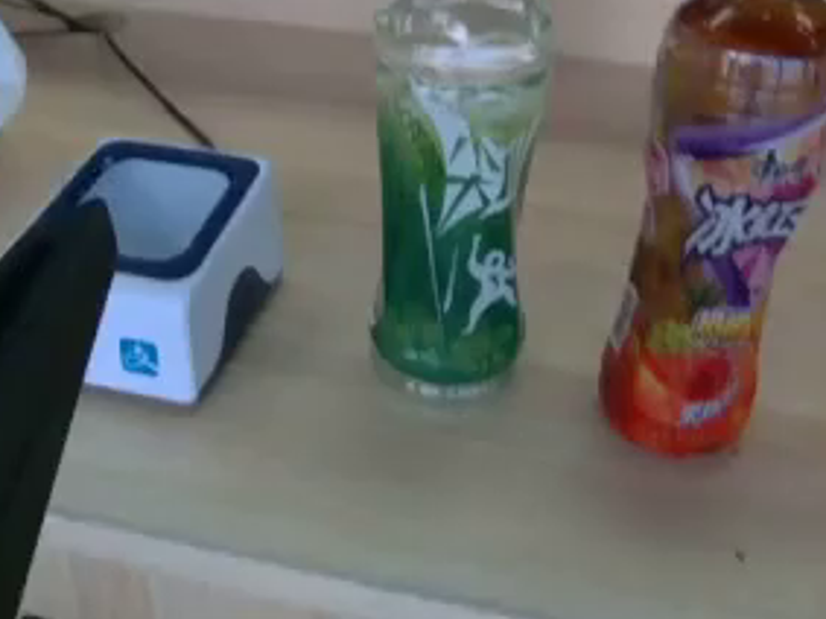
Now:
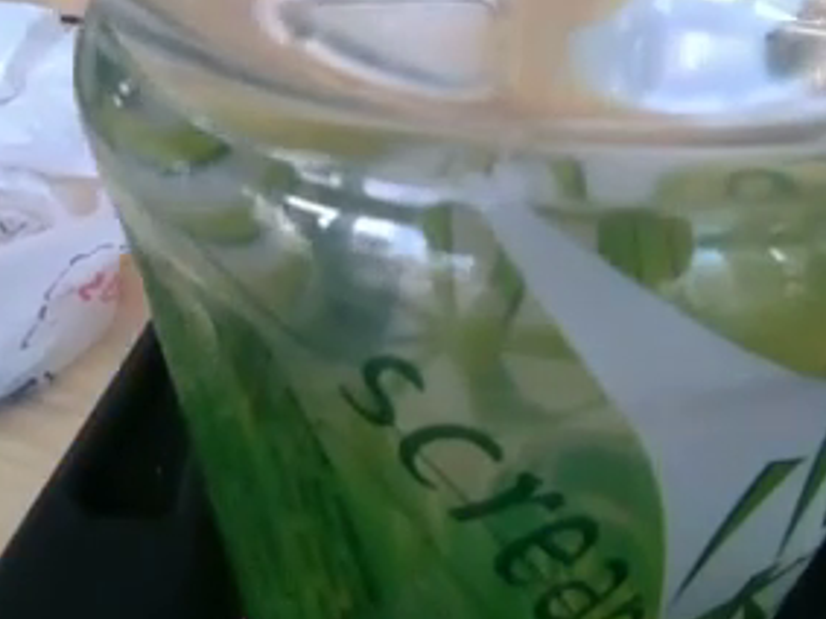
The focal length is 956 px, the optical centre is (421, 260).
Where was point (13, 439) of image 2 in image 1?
out of view
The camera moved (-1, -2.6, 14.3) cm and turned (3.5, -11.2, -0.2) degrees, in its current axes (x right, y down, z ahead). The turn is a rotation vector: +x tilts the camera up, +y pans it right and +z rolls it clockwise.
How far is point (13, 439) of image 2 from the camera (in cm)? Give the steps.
In image 1: out of view, so can't triangulate
Depth ~ 37.3 cm
